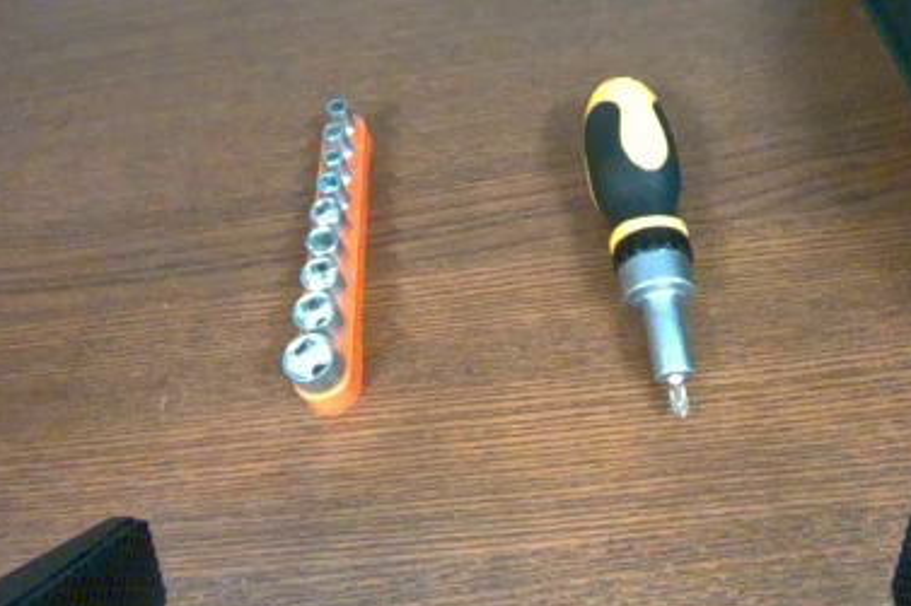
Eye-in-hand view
Input: How wide does the hand have to open to take the yellow-and-black screwdriver? A rough figure will do.
Output: 2 centimetres
Input: Where along the depth axis is the yellow-and-black screwdriver, counting from the camera? A rough figure will do.
Output: 25 centimetres
